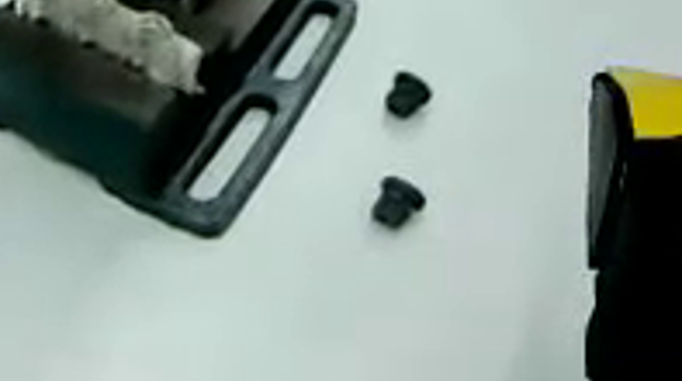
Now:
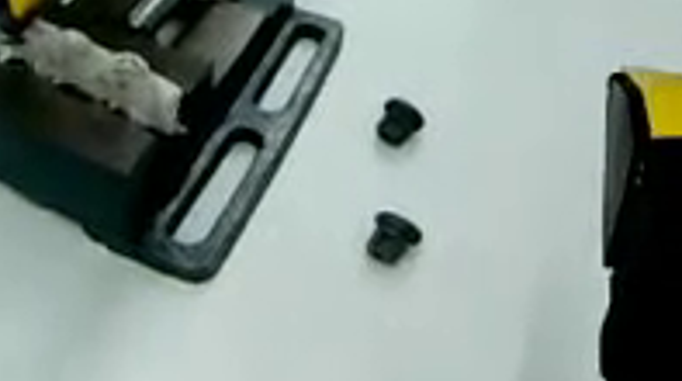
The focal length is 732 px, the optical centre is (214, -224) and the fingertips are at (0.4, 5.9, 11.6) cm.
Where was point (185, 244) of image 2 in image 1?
[198, 200]
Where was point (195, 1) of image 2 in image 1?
out of view
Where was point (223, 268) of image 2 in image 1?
[233, 225]
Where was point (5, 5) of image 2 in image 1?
out of view
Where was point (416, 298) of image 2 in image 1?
[419, 262]
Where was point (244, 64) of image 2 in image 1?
[260, 33]
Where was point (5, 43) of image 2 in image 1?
[34, 3]
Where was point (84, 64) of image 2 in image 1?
[110, 22]
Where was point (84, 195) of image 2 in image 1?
[103, 149]
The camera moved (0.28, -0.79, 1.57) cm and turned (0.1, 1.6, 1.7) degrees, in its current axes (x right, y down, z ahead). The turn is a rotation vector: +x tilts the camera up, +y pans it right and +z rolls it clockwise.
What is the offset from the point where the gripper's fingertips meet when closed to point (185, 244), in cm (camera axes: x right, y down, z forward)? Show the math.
Same point in image 1: (198, 200)
Lens distortion: too large to triangulate
Estimated depth ≈ 21.0 cm
Right of the camera ≈ -1.0 cm
Down from the camera ≈ 15.7 cm
From the fingertips = (right, down, depth) - fingertips = (-1.0, 15.7, 21.0) - (0.4, 5.9, 11.6) = (-1.4, 9.8, 9.4) cm
Would the fingertips close on that exact spot? no
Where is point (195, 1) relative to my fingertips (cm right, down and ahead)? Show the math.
Same point in image 1: out of view, so can't triangulate
Estimated depth ≈ 31.0 cm
Right of the camera ≈ -0.8 cm
Down from the camera ≈ 9.9 cm
From the fingertips = (right, down, depth) - fingertips = (-0.8, 9.9, 31.0) - (0.4, 5.9, 11.6) = (-1.2, 4.0, 19.4) cm
Would the fingertips close on that exact spot? no
